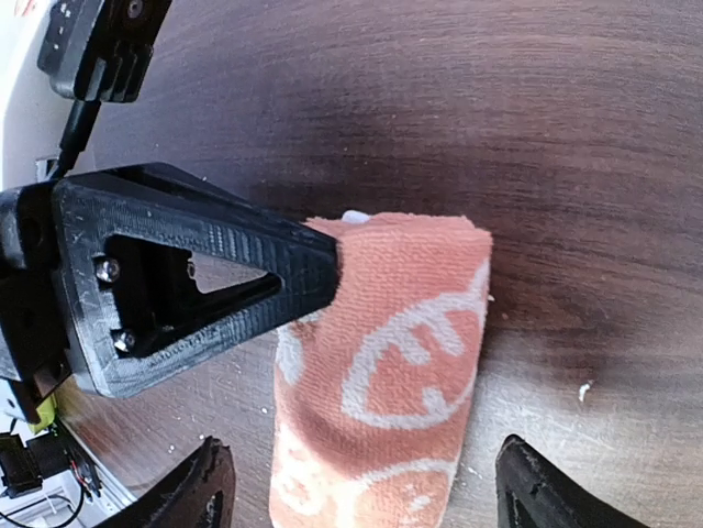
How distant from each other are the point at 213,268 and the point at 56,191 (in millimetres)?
113

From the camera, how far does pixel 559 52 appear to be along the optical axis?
101mm

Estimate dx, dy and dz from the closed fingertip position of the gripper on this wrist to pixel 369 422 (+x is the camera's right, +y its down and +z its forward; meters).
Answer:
(0.002, -0.010, 0.004)

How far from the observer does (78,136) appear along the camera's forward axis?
0.094m

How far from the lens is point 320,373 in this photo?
10.2 cm

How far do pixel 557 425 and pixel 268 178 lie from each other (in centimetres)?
15.7

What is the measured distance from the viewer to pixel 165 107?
0.196 meters

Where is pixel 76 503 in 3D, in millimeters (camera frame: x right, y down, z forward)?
(-540, 463, 467)

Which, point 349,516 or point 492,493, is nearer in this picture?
point 349,516

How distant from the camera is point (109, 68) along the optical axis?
0.282 ft

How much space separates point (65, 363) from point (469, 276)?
0.126 meters

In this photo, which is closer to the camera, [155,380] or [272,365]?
[155,380]

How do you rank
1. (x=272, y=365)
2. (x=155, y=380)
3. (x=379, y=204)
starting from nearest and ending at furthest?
(x=155, y=380)
(x=379, y=204)
(x=272, y=365)

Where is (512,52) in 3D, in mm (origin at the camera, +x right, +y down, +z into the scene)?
(55, -74, 109)

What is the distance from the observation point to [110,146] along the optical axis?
9.16 inches

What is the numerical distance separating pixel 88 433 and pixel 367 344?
1.483 feet

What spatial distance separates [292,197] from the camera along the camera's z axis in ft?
0.514

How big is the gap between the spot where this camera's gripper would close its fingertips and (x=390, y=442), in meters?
0.010

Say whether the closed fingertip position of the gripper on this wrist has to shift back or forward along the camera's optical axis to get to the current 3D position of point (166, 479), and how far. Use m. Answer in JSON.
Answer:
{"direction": "back", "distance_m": 0.025}

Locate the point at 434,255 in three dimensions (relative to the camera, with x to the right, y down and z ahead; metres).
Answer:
(0.020, -0.002, 0.095)

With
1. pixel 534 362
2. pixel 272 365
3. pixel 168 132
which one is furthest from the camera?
pixel 168 132

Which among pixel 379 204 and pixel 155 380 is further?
pixel 379 204

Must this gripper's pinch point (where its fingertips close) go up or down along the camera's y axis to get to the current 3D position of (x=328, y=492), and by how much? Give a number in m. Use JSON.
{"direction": "down", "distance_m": 0.018}

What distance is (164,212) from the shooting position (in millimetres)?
85

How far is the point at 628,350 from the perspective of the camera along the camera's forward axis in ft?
0.332

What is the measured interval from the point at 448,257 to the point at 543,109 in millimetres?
64

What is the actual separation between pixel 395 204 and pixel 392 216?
29mm
